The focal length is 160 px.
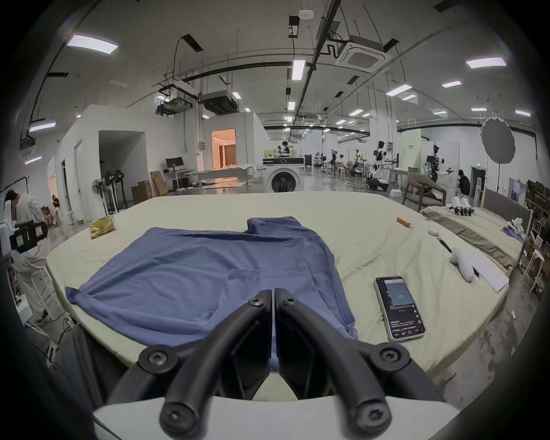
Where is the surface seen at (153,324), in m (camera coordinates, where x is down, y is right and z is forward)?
(0.178, -0.206, 0.187)

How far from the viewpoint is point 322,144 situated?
24.941 ft

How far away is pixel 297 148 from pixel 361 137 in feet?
11.254

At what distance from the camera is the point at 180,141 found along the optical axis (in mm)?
5724

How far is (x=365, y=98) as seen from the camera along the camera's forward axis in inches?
221.39

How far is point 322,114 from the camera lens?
25.102 ft

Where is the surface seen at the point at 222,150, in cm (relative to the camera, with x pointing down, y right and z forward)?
(-327.6, -246.2, 693.5)

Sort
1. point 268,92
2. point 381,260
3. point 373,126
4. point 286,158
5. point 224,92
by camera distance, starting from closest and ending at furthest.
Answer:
point 381,260 < point 286,158 < point 224,92 < point 373,126 < point 268,92

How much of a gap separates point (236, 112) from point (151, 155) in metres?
4.064

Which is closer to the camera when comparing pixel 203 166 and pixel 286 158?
pixel 286 158

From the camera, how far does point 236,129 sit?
6.360 meters

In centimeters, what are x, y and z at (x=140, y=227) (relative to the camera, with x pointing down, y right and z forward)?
(3.3, -64.3, 60.3)

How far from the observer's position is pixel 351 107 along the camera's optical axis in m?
6.615

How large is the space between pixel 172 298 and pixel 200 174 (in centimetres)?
229.2

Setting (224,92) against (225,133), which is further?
(225,133)

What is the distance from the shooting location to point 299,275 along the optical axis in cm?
31.9

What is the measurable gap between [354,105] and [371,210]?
29.386 feet

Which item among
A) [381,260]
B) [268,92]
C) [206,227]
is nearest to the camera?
[381,260]

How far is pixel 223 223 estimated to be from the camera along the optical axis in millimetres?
638

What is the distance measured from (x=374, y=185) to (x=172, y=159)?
278.18 inches

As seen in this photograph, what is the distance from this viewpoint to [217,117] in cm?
608.2

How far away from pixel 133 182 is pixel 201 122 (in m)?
3.892

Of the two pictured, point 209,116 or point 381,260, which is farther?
point 209,116
